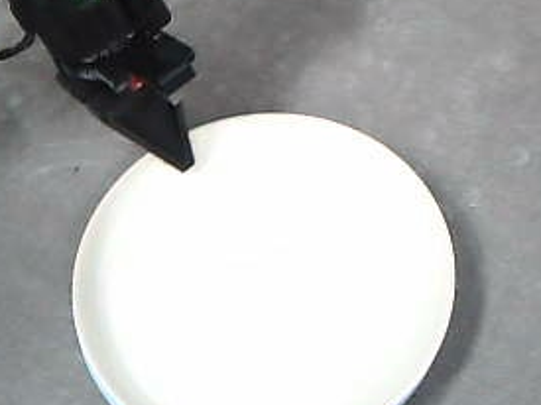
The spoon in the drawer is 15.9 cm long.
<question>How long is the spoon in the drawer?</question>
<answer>15.9 cm</answer>
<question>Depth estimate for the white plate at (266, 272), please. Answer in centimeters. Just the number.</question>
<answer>50.7</answer>
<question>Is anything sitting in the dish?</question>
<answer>No, the dish looks empty.</answer>
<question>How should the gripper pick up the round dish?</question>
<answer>Pinch its rim gently and lift it slowly, keeping it level.</answer>
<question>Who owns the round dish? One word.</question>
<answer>Unknown</answer>
